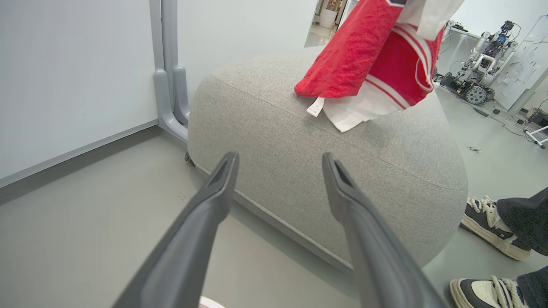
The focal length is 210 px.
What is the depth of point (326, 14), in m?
4.761
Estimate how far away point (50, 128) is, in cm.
42.6
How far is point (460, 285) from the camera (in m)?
0.490
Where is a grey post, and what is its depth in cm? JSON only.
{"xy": [169, 77], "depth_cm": 63.3}
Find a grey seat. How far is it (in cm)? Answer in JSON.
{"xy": [299, 149], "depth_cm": 34.9}
